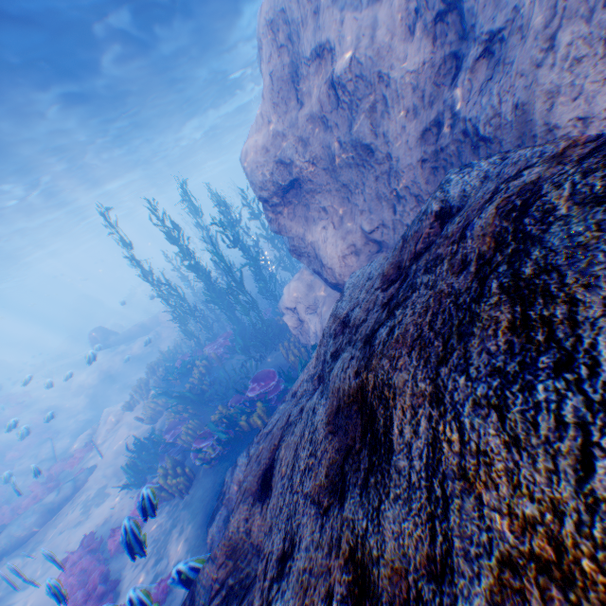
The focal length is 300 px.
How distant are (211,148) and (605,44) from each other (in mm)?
40241

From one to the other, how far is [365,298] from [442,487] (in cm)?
225

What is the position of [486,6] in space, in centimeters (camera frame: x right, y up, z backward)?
(257, 416, -425)

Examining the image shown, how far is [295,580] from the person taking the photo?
5.62 feet

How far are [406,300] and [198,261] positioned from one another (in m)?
11.9

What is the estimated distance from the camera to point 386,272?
3355mm

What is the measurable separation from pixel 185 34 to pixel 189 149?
2059cm

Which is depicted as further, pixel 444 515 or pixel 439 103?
pixel 439 103

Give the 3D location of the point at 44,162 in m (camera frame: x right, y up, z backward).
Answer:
(-13.81, 7.53, -16.22)

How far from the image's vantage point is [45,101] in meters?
11.6

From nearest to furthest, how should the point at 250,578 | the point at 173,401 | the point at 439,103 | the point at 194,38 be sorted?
the point at 250,578, the point at 439,103, the point at 173,401, the point at 194,38

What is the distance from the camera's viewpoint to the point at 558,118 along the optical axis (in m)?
3.50

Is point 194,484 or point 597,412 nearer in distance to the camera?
point 597,412

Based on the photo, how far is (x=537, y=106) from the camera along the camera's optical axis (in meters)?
3.58

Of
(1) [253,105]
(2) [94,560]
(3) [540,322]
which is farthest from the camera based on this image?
(1) [253,105]

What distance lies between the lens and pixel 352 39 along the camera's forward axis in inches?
240

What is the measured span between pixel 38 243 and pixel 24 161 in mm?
23669

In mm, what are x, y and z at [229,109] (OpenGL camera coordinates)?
(-6323, 16686, -26109)

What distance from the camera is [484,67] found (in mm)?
4340

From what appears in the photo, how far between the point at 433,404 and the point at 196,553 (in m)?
7.30

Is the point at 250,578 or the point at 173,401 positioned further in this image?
the point at 173,401

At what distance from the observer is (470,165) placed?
9.43ft

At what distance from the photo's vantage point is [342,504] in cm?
171
